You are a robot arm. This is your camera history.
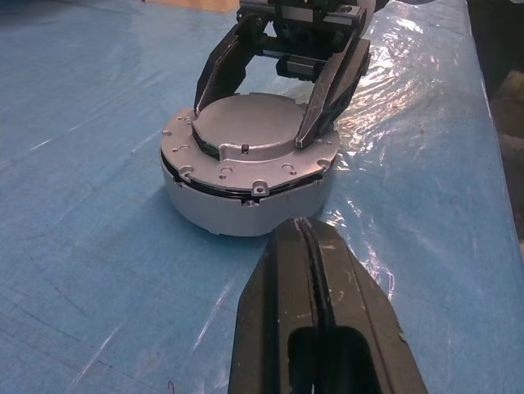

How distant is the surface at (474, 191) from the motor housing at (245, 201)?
6.4 inches.

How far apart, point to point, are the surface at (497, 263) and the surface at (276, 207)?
4.9 inches.

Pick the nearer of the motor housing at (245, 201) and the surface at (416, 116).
The motor housing at (245, 201).

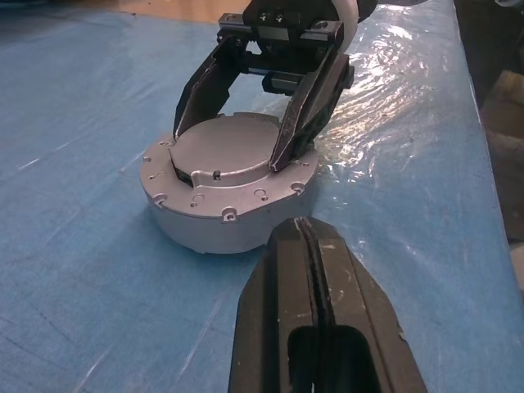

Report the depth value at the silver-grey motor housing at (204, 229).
5.5 inches.

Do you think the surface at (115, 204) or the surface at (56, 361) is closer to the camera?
The surface at (56, 361).

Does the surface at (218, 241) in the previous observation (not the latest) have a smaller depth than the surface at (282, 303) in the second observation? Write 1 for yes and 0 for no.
0

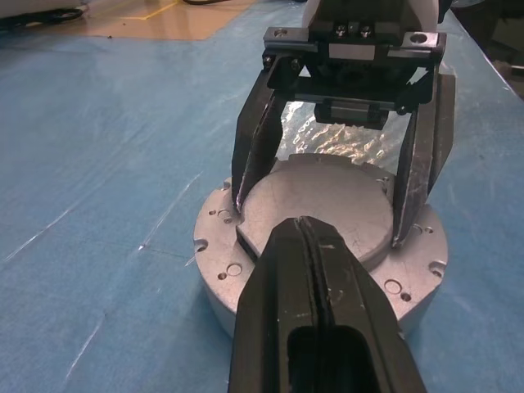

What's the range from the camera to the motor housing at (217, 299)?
4.1 inches.

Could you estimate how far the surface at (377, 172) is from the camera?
5.5 inches.

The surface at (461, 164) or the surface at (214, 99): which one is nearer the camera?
The surface at (461, 164).

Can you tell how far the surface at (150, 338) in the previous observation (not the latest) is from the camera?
5.4 inches.

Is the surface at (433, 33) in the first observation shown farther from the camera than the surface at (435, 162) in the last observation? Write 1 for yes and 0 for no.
1

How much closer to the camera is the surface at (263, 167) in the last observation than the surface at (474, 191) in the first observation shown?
2.7 inches.

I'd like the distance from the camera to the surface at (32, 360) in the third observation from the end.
4.9 inches.

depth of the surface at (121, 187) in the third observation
8.1 inches.

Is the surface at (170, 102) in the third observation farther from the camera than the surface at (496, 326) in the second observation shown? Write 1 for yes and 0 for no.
1

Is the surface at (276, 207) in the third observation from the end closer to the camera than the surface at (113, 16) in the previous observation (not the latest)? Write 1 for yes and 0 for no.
1

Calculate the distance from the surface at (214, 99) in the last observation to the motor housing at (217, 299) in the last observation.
9.2 inches.

